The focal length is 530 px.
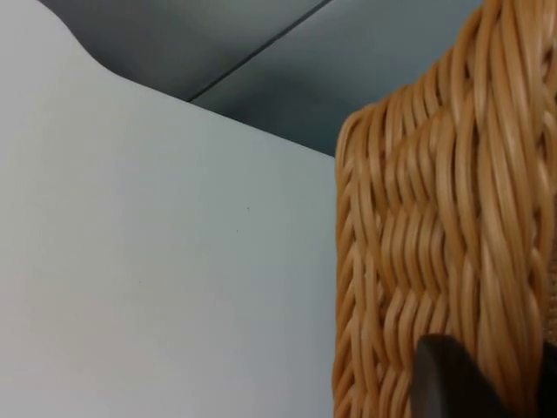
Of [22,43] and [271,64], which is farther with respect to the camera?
[271,64]

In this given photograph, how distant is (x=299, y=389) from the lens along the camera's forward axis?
374 millimetres

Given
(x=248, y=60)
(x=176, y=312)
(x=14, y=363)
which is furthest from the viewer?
(x=248, y=60)

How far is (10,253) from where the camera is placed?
0.277 meters

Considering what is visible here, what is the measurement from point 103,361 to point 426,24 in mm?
309

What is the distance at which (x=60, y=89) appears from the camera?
1.048 ft

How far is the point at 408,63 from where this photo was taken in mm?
429

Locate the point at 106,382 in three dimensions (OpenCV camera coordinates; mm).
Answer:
(-94, 88, 290)

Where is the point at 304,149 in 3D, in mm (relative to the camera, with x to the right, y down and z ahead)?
(19, -58, 447)

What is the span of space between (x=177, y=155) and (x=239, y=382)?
0.155 metres

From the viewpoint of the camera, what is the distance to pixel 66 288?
0.290 m

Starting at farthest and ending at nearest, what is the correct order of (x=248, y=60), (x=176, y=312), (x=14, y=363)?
1. (x=248, y=60)
2. (x=176, y=312)
3. (x=14, y=363)

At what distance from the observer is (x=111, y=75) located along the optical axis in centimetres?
34.6

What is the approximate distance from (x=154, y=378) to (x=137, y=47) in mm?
243

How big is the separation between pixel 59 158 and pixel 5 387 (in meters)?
0.126

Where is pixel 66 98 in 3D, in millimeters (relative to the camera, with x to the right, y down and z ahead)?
(-128, -71, 320)

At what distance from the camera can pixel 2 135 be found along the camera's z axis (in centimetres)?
29.0

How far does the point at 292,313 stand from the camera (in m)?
0.390

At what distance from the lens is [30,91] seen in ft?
1.009

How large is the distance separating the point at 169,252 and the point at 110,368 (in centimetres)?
7.7

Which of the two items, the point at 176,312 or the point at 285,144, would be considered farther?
the point at 285,144

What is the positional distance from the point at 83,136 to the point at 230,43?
141 millimetres

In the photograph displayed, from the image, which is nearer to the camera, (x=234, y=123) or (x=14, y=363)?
(x=14, y=363)
